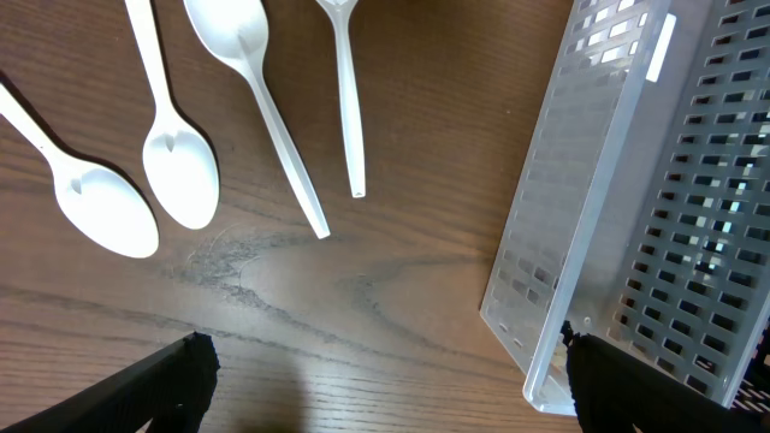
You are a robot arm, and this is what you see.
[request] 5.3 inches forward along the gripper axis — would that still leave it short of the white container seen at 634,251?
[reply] yep
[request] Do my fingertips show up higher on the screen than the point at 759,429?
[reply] yep
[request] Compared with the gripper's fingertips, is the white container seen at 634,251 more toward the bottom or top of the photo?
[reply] top
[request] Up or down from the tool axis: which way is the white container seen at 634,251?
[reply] down
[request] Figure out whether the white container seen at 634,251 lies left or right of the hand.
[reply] right
